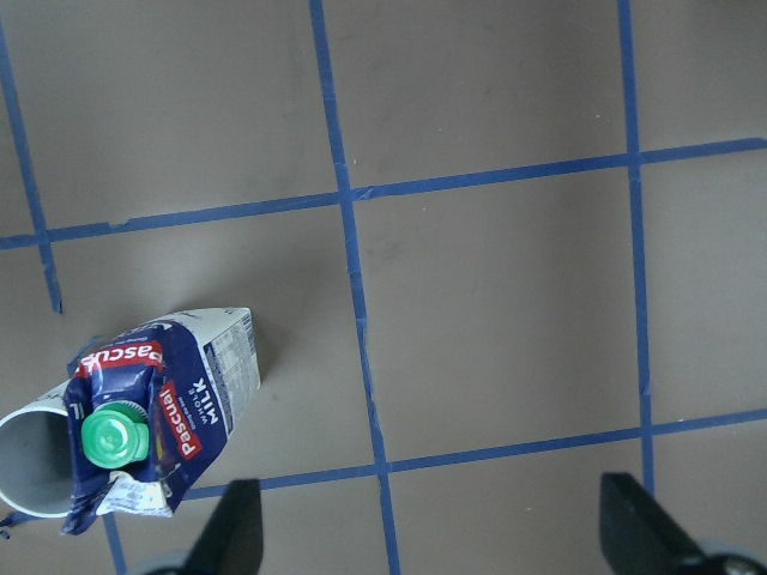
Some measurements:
How far is the milk at [162, 413] from the end effector fingertips?
Answer: It's 7.4 in.
